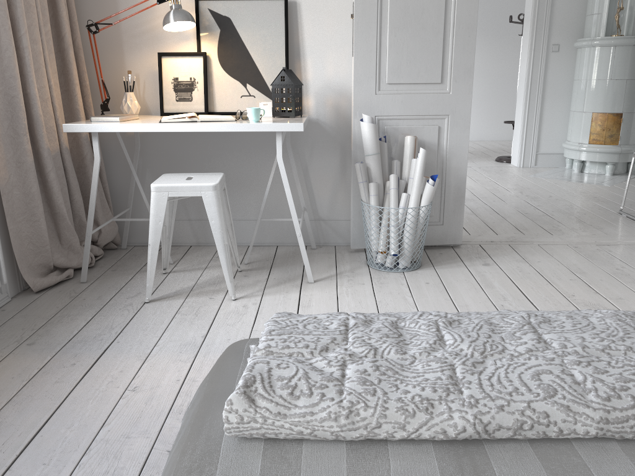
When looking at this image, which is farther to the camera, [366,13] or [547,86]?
[547,86]

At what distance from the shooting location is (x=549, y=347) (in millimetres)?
766

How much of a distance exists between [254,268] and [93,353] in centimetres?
106

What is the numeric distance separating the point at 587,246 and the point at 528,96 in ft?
10.6

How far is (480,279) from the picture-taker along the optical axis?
274 centimetres

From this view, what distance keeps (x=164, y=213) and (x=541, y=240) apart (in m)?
2.26

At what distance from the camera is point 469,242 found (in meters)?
3.35

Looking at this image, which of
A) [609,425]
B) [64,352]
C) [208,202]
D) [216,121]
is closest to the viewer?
[609,425]

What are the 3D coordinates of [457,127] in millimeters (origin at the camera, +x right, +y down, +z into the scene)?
(776, -604, 3053)

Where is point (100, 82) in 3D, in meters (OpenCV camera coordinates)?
(-1.22, -0.86, 3.09)

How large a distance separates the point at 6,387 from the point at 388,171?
2027 mm

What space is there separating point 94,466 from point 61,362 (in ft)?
2.09

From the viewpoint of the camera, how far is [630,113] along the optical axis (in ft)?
17.7

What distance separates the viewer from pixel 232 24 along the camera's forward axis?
2941 mm

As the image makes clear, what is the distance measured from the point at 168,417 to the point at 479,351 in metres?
1.16

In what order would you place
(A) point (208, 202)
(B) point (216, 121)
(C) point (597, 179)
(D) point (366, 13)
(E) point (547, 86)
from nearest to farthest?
1. (A) point (208, 202)
2. (B) point (216, 121)
3. (D) point (366, 13)
4. (C) point (597, 179)
5. (E) point (547, 86)

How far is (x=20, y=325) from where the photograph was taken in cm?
226

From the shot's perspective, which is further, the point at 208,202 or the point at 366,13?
the point at 366,13

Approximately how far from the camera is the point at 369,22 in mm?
2839

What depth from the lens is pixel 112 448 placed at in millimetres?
1498

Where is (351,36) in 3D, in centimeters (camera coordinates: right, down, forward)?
(18, -109, 300)

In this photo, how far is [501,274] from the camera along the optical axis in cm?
281

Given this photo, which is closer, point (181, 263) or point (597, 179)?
point (181, 263)
